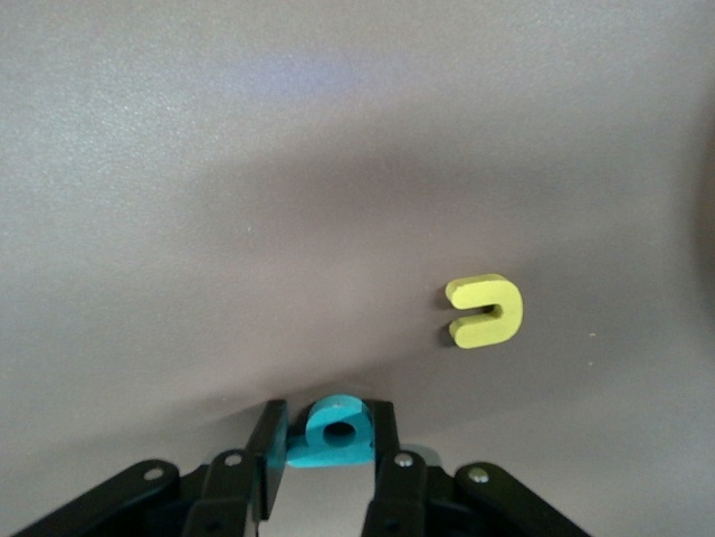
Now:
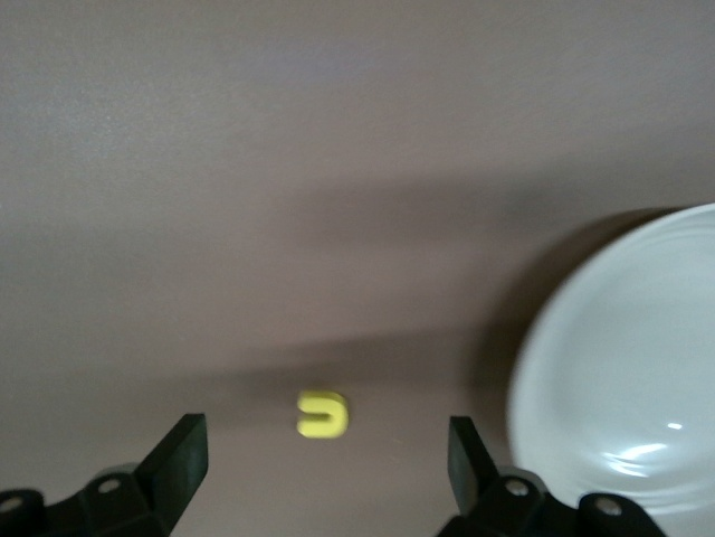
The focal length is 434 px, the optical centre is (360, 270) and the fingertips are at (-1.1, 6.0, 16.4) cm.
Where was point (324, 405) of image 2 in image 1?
[486, 292]
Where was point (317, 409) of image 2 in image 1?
[477, 301]
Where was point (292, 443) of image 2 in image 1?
[452, 366]
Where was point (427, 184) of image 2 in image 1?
out of view
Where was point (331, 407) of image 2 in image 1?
[496, 293]
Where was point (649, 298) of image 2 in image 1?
out of view
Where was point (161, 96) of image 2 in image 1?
out of view
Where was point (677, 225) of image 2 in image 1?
out of view
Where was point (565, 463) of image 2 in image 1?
out of view
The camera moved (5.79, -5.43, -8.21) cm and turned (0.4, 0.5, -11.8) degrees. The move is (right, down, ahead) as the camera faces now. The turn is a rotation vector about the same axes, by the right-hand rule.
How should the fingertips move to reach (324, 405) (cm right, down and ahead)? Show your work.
Match in image 1: (486, 292)
Lens distortion: small
Corrected for the turn = (486, 292) rotated by (-0.4, -0.5, 11.8) degrees = (475, 320)
Parallax in x = 475 - 324 = 151 px
Pixels from centre = 475 - 360 = 115 px
Depth = (focal length · move right - pixels from centre · move ahead) / parallax = (434 · 5.79 - 115 · (-8.21)) / 151 = (2512.86 - (-944.15)) / 151 = 3457.01 / 151 = 22.9 cm
Right of the camera = (x - centre x) · depth / focal length = (324 - 360) · 22.9 / 434 = -1.9 cm
Down from the camera = (y - centre y) · depth / focal length = (405 - 270) · 22.9 / 434 = 7.1 cm
Offset = (right, down, depth) - fingertips = (-1.9, 7.1, 22.9) - (-1.1, 6.0, 16.4) = (-0.8, 1.1, 6.5) cm
Between the fingers? no
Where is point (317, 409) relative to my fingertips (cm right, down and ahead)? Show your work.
Match in image 1: (477, 301)
Lens distortion: small
Corrected for the turn = (477, 301) rotated by (-0.4, -0.5, 11.8) degrees = (464, 327)
Parallax in x = 464 - 317 = 147 px
Pixels from centre = 464 - 360 = 104 px
Depth = (focal length · move right - pixels from centre · move ahead) / parallax = (434 · 5.79 - 104 · (-8.21)) / 147 = (2512.86 - (-853.84)) / 147 = 3366.7 / 147 = 22.9 cm
Right of the camera = (x - centre x) · depth / focal length = (317 - 360) · 22.9 / 434 = -2.3 cm
Down from the camera = (y - centre y) · depth / focal length = (409 - 270) · 22.9 / 434 = 7.3 cm
Offset = (right, down, depth) - fingertips = (-2.3, 7.3, 22.9) - (-1.1, 6.0, 16.4) = (-1.2, 1.3, 6.5) cm
Between the fingers? no
